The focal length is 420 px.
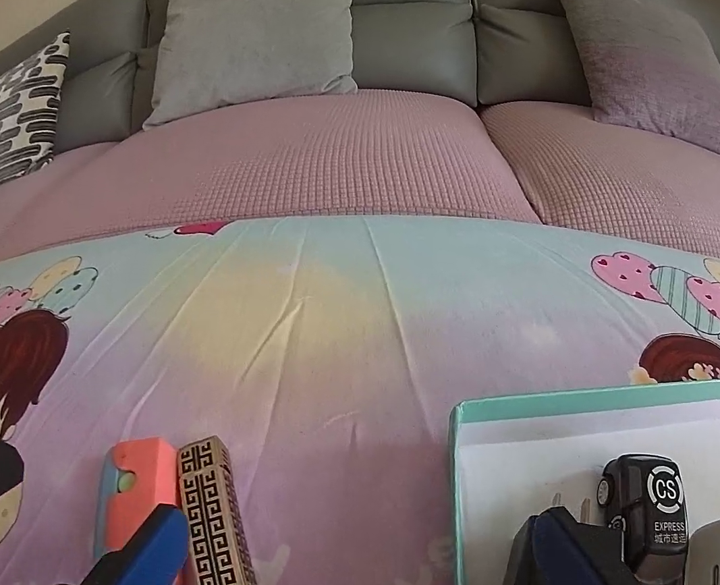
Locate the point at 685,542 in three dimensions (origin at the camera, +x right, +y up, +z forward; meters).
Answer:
(0.115, -0.077, 0.090)

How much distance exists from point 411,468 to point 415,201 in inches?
10.62

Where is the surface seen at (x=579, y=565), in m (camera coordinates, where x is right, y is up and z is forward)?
(0.050, -0.057, 0.067)

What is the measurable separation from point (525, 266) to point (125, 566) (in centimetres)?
26.3

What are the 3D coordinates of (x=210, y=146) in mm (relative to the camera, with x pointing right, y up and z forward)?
(-196, 207, 516)

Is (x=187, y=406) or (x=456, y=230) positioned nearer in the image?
(x=187, y=406)

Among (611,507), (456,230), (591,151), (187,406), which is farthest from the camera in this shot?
(591,151)

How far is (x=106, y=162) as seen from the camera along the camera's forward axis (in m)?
0.587

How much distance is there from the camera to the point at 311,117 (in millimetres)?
565

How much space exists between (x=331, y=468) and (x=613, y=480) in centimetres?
11.7

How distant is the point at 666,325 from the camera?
0.209 meters

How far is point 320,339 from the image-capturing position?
0.217m

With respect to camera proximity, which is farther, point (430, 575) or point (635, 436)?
point (635, 436)

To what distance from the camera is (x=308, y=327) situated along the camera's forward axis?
0.225m

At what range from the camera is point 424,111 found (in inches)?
23.70

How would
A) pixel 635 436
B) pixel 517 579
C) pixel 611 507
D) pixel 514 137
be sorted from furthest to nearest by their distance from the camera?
1. pixel 514 137
2. pixel 635 436
3. pixel 611 507
4. pixel 517 579

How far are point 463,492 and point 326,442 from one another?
63 mm

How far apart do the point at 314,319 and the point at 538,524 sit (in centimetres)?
16.2

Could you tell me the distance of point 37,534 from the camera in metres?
0.134

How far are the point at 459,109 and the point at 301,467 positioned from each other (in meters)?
0.693

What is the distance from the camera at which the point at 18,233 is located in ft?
1.492

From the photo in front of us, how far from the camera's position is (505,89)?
0.756m

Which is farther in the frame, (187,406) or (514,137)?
(514,137)
